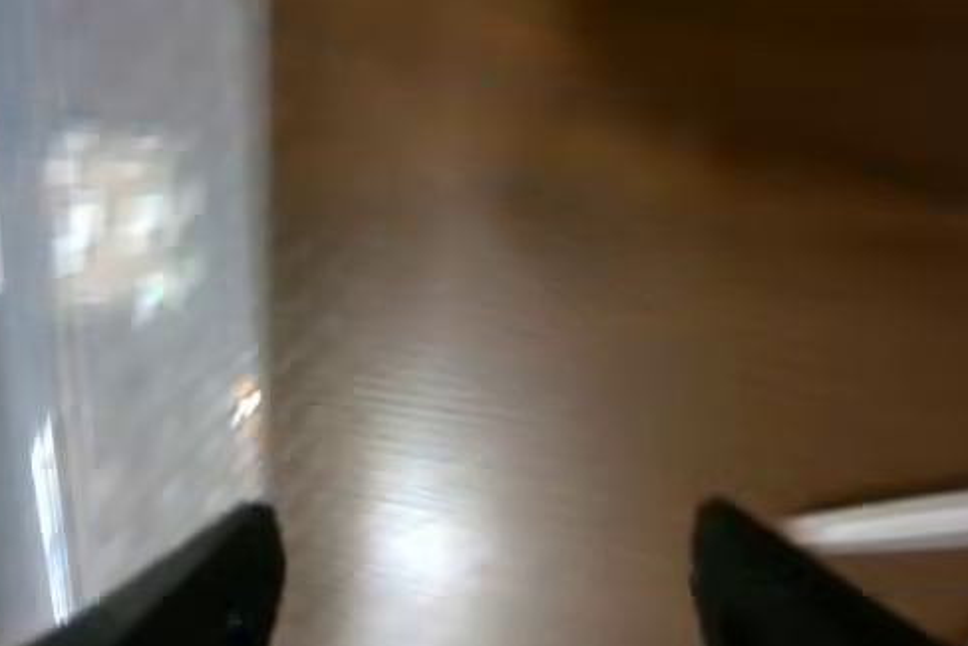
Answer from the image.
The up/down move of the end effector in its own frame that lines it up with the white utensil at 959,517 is 5.2cm down.
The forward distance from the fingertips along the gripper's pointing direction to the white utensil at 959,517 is 6.5cm.
